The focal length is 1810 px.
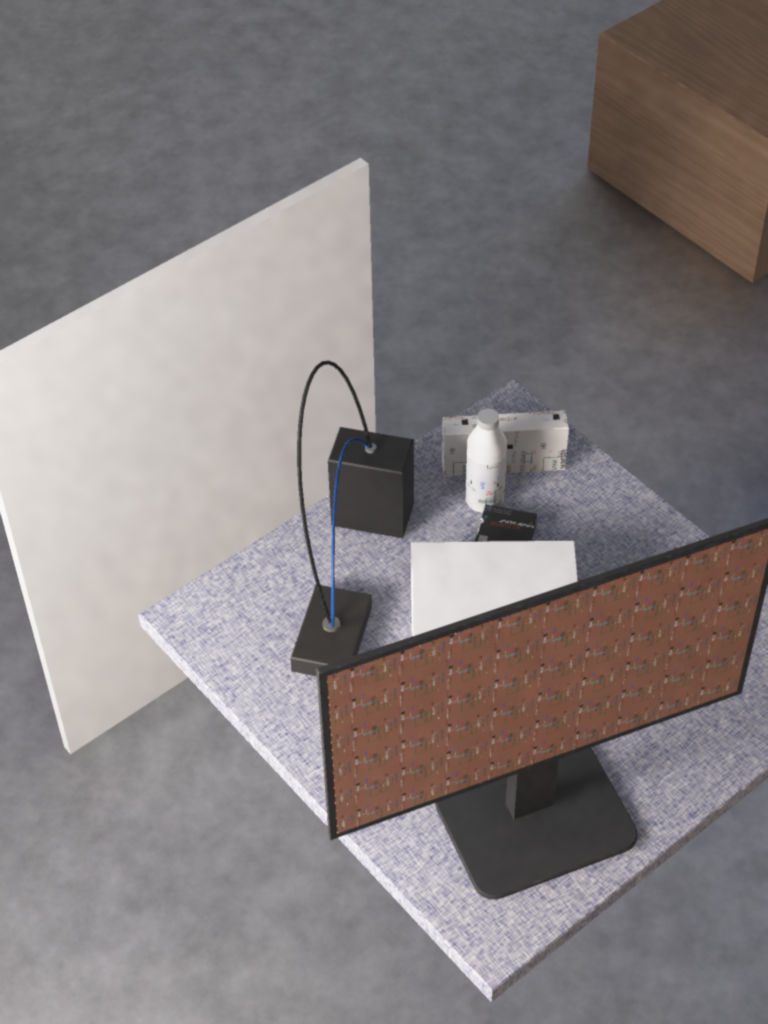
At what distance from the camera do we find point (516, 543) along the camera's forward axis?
8.093 feet

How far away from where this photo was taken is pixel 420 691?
1957mm

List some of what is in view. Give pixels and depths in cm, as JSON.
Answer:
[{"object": "monitor", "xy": [538, 708], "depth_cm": 207.8}, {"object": "box", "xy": [523, 436], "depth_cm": 260.3}]

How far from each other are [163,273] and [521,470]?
0.60 metres

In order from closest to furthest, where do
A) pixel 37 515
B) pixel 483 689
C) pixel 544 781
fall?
1. pixel 483 689
2. pixel 544 781
3. pixel 37 515

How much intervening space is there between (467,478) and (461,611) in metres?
0.26

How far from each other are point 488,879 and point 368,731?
35.3 cm

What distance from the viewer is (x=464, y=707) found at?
2015mm

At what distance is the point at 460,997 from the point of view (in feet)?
9.69

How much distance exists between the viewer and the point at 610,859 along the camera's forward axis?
2246 mm

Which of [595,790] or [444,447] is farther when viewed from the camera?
[444,447]

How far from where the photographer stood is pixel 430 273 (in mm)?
4084

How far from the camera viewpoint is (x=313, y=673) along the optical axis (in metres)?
2.42

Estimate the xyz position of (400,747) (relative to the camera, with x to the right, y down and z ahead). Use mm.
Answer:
(18, 263, 2025)

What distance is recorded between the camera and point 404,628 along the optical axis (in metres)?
2.48

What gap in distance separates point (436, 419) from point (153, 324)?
3.829 feet

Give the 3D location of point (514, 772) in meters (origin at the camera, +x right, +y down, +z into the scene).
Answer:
(0.156, 0.311, 2.166)
